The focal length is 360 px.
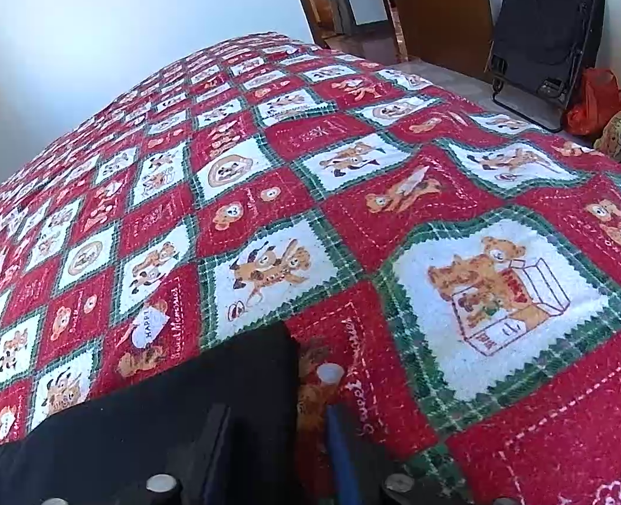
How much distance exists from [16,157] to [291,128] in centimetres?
246.5

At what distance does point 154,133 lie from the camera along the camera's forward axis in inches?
23.24

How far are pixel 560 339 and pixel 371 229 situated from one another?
4.43 inches

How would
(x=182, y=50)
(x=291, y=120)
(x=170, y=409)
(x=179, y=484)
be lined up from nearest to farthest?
(x=179, y=484) < (x=170, y=409) < (x=291, y=120) < (x=182, y=50)

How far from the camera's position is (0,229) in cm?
61.6

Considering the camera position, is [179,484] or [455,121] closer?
[179,484]

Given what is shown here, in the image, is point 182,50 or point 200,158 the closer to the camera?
point 200,158

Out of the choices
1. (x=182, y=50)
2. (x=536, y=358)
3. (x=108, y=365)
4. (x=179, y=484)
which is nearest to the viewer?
(x=179, y=484)

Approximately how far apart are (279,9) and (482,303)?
8.053ft

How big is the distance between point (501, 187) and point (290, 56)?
67.9 cm

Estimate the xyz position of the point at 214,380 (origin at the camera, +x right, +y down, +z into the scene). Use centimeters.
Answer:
(-3.6, 4.8, 12.8)

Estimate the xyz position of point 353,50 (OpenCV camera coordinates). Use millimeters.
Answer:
(479, -2101, 3313)

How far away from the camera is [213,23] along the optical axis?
1.892 metres

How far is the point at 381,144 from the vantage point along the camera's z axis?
11.48 inches

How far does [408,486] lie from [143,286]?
25.4 centimetres

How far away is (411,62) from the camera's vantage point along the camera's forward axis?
8.259ft

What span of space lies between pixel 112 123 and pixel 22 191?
322 millimetres

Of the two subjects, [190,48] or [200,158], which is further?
[190,48]

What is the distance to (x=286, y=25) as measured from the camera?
6.703 feet

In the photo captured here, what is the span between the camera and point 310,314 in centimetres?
15.7

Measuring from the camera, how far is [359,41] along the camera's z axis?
346.0 centimetres

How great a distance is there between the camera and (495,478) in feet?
0.238

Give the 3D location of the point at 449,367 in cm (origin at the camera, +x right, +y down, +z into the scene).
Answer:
(4.5, 3.5, 10.6)
